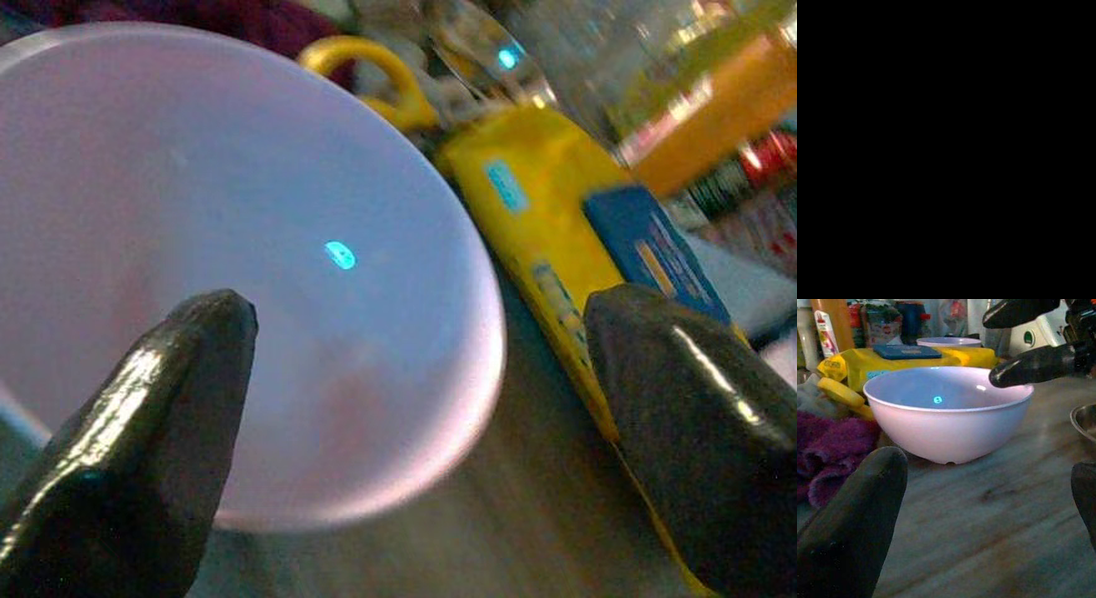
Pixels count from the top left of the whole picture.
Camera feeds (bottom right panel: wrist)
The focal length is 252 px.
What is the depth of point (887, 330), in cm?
49.1
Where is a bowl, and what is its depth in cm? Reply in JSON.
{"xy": [949, 412], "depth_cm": 15.6}
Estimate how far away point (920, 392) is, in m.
0.266
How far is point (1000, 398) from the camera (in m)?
0.246
